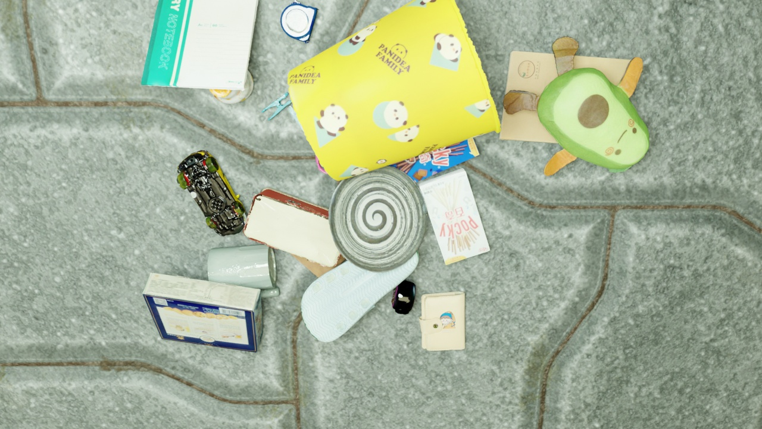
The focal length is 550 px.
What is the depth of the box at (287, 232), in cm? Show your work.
Opposite edges: (246, 222), (341, 256)
Actual span ≈ 17.1 cm
Apparent span = sqrt((341 - 246)^2 + (256 - 222)^2) = 101 px
Distance from the camera = focal length * actual span / apparent span = 550 * 17.1 / 101 = 93.1 cm
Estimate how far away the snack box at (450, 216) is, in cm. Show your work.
Opposite edges: (440, 175), (467, 258)
Actual span ≈ 15.5 cm
Apparent span = sqrt((467 - 440)^2 + (258 - 175)^2) = 87 px
Distance from the camera = focal length * actual span / apparent span = 550 * 15.5 / 87 = 98.0 cm
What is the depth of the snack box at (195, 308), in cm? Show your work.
Opposite edges: (144, 299), (263, 317)
Actual span ≈ 20.8 cm
Apparent span = sqrt((263 - 144)^2 + (317 - 299)^2) = 120 px
Distance from the camera = focal length * actual span / apparent span = 550 * 20.8 / 120 = 95.3 cm
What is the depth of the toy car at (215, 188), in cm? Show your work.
Opposite edges: (188, 155), (236, 234)
Actual span ≈ 15.8 cm
Apparent span = sqrt((236 - 188)^2 + (234 - 155)^2) = 92 px
Distance from the camera = focal length * actual span / apparent span = 550 * 15.8 / 92 = 94.5 cm
